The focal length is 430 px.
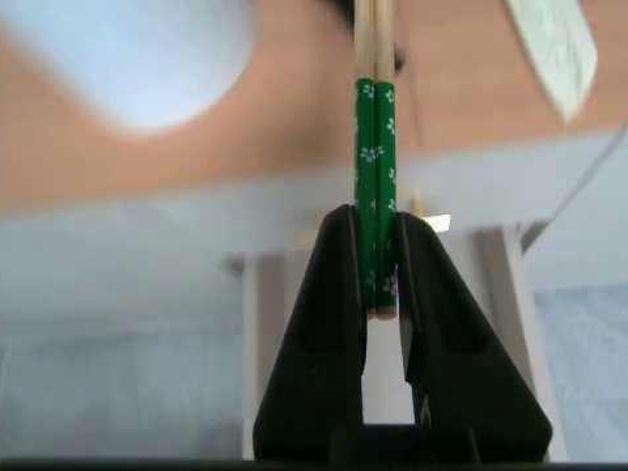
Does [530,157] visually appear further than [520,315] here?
No

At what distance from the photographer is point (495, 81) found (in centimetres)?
31.3

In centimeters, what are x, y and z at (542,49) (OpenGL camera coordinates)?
(17.5, 14.3, -31.4)

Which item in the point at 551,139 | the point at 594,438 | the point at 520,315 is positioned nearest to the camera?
the point at 551,139

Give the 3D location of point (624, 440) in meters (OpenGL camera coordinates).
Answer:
(0.630, -0.416, -0.817)

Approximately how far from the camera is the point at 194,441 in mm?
1015

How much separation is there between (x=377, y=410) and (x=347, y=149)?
0.414 metres

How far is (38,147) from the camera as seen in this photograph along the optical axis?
0.385 m

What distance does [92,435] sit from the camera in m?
1.083

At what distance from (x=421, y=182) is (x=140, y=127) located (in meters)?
0.235

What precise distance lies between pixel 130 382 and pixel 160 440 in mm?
159

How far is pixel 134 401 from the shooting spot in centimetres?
107.4

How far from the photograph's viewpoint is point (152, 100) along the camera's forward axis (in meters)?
0.337

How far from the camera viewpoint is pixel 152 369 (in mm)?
1078

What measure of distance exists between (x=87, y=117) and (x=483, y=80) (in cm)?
32.9

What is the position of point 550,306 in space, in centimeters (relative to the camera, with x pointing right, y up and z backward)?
(51.5, -15.6, -89.5)

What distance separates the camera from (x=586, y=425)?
32.86 inches

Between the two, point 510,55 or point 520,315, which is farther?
point 520,315

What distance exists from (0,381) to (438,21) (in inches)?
52.97

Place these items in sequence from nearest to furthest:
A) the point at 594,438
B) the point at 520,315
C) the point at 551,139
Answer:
1. the point at 551,139
2. the point at 520,315
3. the point at 594,438

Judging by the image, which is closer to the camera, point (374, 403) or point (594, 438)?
point (374, 403)

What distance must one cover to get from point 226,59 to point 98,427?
3.476ft

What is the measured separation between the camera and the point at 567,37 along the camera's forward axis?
1.029ft
